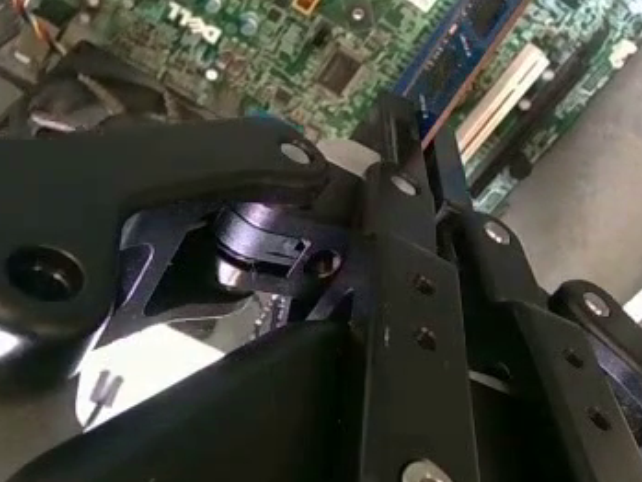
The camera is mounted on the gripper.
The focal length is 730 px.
**For my depth test, please say which of pixel x=504, y=170 and pixel x=87, y=287 is the farther object.**
pixel x=504, y=170

**How far into the scene is pixel x=343, y=219, counting from the camera in centimeters?**
11.5

**Give me the depth of pixel x=343, y=105. I need it in centimeters.**
35.5

**For my depth test, please say which of pixel x=254, y=159 and pixel x=532, y=184 is the farther object.**
pixel x=532, y=184

**dist pixel x=343, y=105 to pixel x=254, y=159 in centimeters?**
25.6

**What is the depth value of pixel x=620, y=168 in centimeters?**
30.6

